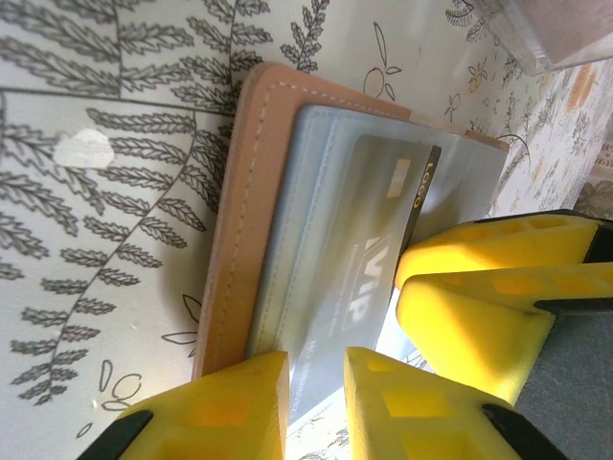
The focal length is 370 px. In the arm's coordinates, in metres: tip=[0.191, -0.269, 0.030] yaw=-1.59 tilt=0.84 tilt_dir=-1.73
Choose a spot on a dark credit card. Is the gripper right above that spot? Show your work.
Dark credit card: at (374, 241)
Going straight down, the gripper lands at: (292, 349)
Offset right in the image: about 0.036 m
Offset up in the image: about 0.017 m
Image right, in the arm's axes = (cos(yaw), sin(yaw)) = (cos(-1.59), sin(-1.59)) = (-0.019, -1.000)
Image up, in the arm's axes = (-sin(yaw), cos(yaw)) = (1.000, -0.019)
Move = offset right * image right + offset up * image up = 0.036 * (-0.019, -1.000) + 0.017 * (1.000, -0.019) = (0.016, -0.036) m
Target = tip + move = (0.191, -0.269) + (0.016, -0.036) = (0.207, -0.305) m
Length of the move = sqrt(0.016^2 + (-0.036)^2) = 0.039 m
Lined up (within 0.02 m)? 0.039 >= 0.02, so no
